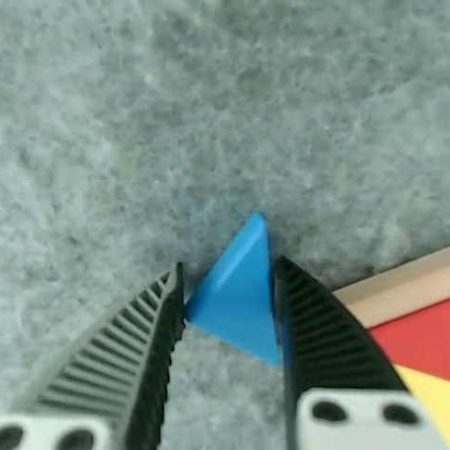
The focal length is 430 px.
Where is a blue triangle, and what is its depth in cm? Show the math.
Pixel: (238, 295)
Edges: (191, 295), (271, 288)
Size in the image = sqrt((271 - 191)**2 + (295 - 288)**2) = 80 px
Actual size ~ 2.1 cm
Distance from the camera = focal length * actual size / size in the image = 430 * 2.1 / 80 = 11.3 cm
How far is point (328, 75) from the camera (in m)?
0.100
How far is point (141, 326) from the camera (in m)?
0.097
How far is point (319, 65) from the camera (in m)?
0.100
